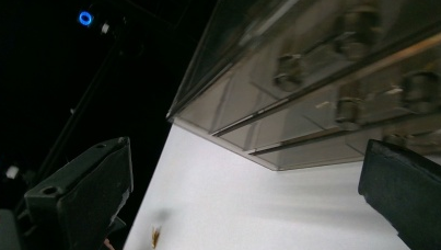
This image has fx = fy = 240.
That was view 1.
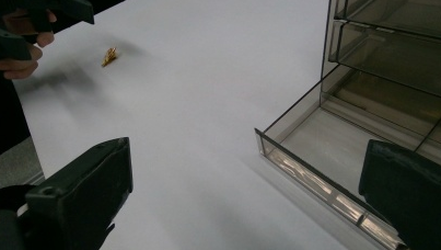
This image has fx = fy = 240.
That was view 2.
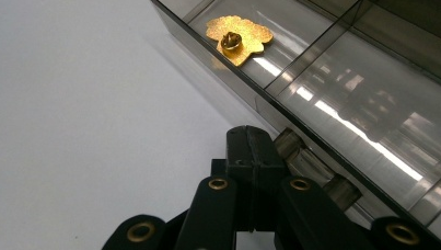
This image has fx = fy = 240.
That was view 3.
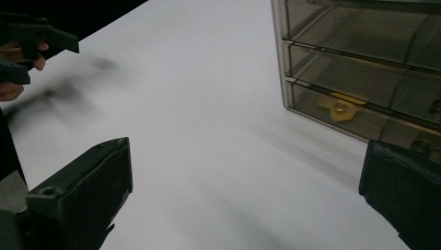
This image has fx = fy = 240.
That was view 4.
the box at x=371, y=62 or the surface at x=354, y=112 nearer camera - the box at x=371, y=62
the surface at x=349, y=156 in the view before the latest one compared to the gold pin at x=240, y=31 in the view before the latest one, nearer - the surface at x=349, y=156 in the view before the latest one
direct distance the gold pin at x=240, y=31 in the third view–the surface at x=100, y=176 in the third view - 0.109 meters
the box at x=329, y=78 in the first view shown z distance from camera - 0.091 meters
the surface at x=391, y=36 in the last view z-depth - 0.120 meters
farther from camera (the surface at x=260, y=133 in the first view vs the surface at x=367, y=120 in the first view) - the surface at x=260, y=133 in the first view
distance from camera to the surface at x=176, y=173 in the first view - 0.463 meters
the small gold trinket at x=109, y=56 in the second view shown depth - 0.345 meters
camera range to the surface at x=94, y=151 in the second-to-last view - 0.133 meters
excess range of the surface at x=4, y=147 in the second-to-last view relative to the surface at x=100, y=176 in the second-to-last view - 0.021 meters
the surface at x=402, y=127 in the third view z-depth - 0.102 meters
